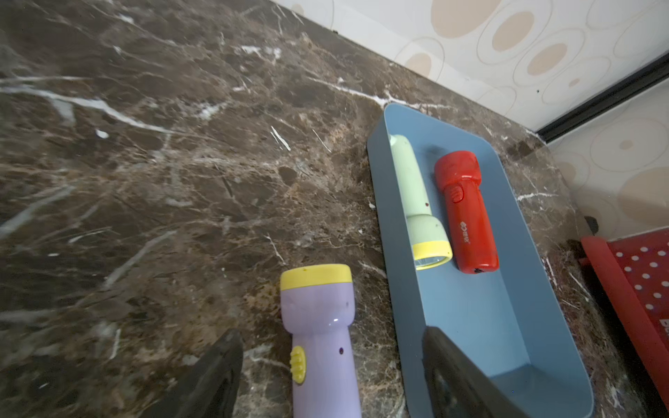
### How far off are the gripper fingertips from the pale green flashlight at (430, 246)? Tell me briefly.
About 114 millimeters.

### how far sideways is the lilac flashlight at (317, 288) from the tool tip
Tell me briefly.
Around 8 millimeters left.

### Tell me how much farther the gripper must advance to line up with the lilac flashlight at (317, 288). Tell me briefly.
Approx. 35 millimeters.

